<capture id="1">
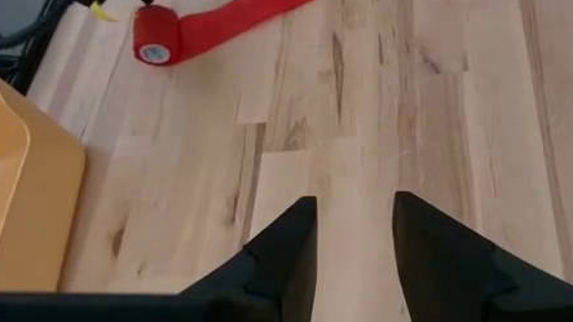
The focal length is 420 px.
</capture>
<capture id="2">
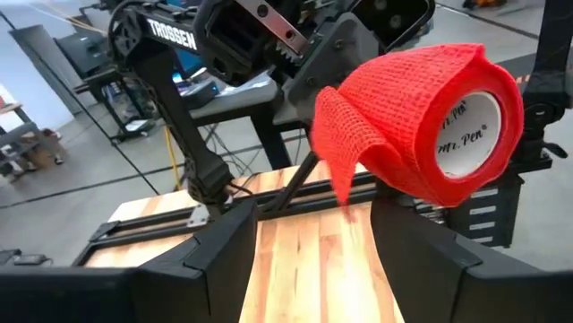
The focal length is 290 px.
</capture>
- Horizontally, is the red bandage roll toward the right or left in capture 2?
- right
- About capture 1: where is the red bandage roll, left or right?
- left
